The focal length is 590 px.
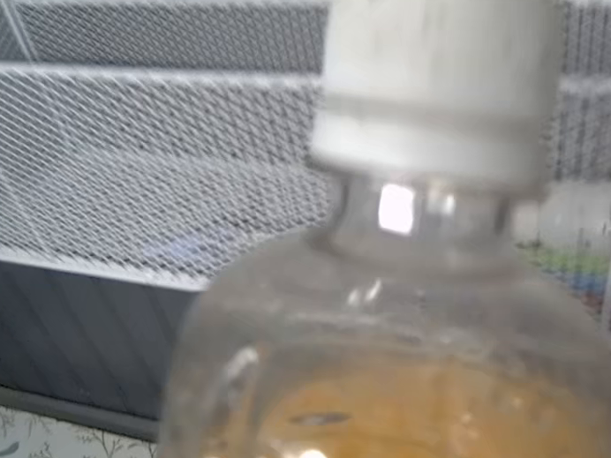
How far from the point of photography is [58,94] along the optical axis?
0.246 m

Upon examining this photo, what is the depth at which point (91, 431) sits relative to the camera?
2.265ft

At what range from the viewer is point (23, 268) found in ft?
2.014

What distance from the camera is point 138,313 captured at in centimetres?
59.0

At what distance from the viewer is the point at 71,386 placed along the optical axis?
74.9cm

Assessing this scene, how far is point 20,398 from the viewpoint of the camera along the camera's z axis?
766 millimetres

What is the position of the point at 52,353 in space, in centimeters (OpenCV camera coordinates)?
(-27.1, 12.9, 70.5)

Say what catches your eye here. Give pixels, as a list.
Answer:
- clear bottle (396,454)
- white mesh basket (127,158)

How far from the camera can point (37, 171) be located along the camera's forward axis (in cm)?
28.8

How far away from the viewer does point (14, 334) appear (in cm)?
70.8
